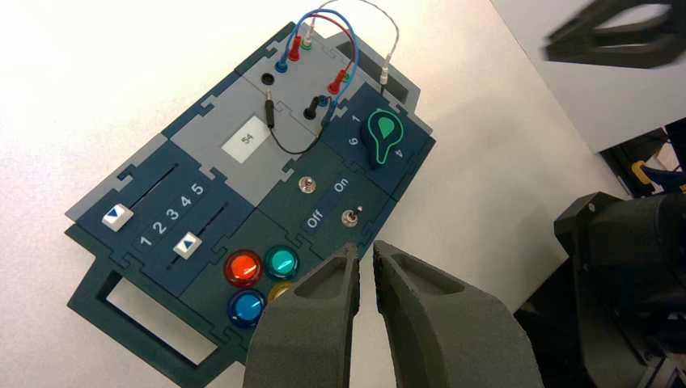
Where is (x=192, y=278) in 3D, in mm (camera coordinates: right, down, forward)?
(-125, 68, 291)

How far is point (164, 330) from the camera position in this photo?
0.996ft

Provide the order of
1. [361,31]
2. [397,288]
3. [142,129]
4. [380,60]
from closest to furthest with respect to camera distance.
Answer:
[397,288]
[142,129]
[380,60]
[361,31]

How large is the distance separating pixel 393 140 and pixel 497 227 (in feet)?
0.801

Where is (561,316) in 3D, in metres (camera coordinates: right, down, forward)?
(0.290, 0.158, 0.458)

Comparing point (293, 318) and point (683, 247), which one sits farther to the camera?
point (683, 247)

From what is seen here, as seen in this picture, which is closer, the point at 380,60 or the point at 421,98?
the point at 380,60

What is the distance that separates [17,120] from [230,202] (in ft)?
0.678

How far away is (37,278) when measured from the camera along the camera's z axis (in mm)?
285

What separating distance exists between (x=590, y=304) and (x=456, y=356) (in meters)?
0.435

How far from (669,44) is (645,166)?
1.888ft

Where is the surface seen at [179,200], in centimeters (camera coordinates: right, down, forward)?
(-14.2, 0.3, 30.5)

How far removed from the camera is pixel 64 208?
30.6 centimetres

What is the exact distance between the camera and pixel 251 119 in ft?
1.151

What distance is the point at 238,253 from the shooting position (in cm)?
30.4

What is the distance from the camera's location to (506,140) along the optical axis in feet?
1.876

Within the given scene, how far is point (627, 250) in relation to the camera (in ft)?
1.235

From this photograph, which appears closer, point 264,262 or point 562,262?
point 264,262

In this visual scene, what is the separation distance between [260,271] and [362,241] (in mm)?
103

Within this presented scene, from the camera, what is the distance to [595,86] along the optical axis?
0.606 m

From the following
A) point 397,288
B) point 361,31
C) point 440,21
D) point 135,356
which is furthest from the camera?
point 440,21

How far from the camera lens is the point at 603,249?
400 millimetres

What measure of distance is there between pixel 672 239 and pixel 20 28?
2.239 feet
